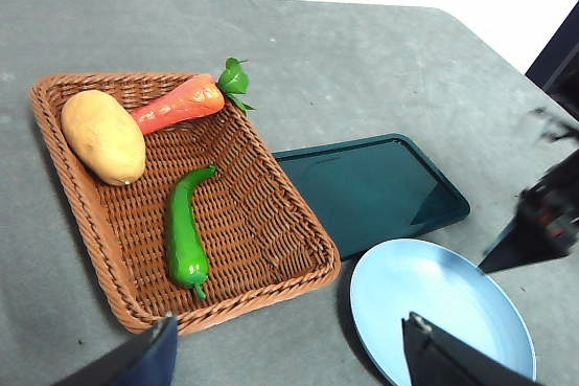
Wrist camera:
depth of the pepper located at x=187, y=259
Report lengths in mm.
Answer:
roughly 389 mm
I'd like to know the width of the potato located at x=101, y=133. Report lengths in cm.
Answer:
roughly 5.8 cm
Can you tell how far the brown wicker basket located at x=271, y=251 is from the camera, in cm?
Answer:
roughly 45.7 cm
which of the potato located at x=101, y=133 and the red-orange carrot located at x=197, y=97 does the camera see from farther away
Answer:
the red-orange carrot
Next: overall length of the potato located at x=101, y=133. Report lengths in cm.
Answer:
roughly 8.8 cm
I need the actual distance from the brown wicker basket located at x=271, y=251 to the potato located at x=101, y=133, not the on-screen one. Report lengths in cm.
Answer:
roughly 18.3 cm
